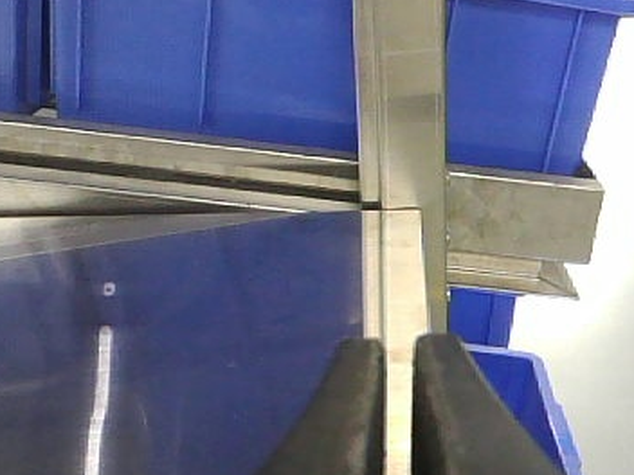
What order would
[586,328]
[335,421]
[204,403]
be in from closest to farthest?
[335,421], [204,403], [586,328]

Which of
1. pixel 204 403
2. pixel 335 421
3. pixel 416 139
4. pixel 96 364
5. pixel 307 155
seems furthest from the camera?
pixel 307 155

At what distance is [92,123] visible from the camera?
2.405ft

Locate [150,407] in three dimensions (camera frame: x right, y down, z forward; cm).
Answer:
(-8.0, 8.1, 44.5)

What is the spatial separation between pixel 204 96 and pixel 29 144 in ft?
0.46

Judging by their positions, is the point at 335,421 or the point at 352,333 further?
the point at 352,333

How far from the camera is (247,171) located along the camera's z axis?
2.334 feet

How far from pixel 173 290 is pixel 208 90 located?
235mm

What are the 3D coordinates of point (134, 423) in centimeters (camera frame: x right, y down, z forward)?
(-8.5, 8.7, 43.3)

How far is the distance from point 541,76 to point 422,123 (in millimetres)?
142

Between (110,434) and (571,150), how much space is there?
46.5 cm

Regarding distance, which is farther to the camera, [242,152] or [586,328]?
[586,328]

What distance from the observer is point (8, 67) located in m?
0.75

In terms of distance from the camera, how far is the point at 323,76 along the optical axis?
72.5 cm

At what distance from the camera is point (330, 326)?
0.51 meters

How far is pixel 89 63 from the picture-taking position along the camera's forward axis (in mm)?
740

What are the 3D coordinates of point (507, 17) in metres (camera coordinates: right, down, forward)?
(0.151, -0.176, 0.692)

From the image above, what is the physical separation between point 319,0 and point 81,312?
0.31 meters

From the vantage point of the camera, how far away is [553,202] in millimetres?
706

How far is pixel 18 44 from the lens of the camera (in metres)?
0.74

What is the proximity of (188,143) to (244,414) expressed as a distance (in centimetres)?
32.5

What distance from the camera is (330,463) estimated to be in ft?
0.28

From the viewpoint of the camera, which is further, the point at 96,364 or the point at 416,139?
the point at 416,139
